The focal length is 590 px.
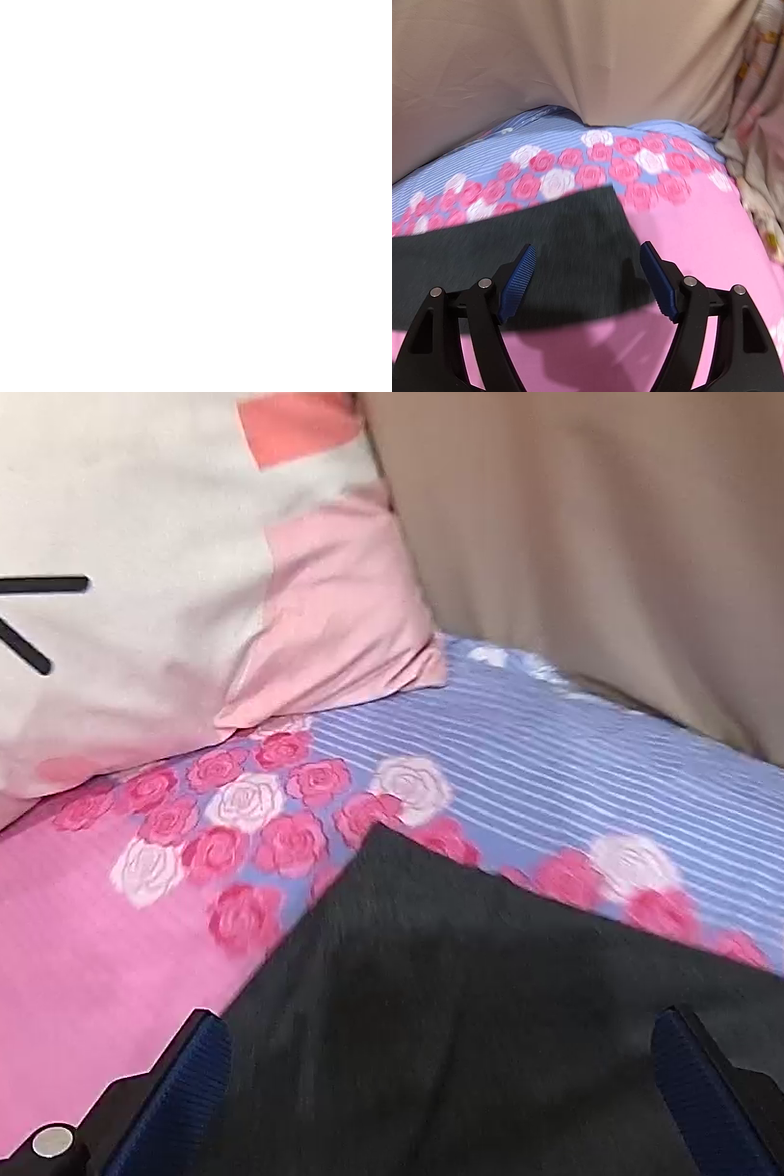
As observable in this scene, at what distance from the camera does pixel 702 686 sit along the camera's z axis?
260mm

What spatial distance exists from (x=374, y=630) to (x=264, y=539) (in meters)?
0.08

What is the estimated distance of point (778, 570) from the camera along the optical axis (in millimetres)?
182

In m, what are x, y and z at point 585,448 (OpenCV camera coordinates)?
(0.074, -0.137, 0.203)

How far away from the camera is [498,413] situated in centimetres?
21.5

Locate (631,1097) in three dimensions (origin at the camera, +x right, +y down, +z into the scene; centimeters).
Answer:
(7.2, 9.4, 15.1)

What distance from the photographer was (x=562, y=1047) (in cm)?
16.7

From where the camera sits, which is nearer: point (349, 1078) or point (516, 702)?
point (349, 1078)

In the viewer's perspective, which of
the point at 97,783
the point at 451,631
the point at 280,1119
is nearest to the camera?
the point at 280,1119

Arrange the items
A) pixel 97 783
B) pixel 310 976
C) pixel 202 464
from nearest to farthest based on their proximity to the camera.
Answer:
1. pixel 310 976
2. pixel 202 464
3. pixel 97 783

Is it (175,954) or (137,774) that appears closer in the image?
(175,954)

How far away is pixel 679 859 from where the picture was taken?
23.2 cm

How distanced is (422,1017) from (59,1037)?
5.78 inches

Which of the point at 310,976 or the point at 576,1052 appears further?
the point at 310,976

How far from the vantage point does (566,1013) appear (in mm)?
174

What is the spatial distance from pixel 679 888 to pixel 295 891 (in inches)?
6.23

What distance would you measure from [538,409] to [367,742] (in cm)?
17.9

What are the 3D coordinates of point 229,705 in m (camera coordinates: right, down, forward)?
(-0.081, -0.040, 0.289)

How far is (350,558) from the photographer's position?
0.924 feet

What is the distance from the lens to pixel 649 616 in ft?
0.82

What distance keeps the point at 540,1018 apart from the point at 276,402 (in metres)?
0.28

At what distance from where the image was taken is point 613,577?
0.813ft

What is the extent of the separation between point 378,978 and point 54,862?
181 mm
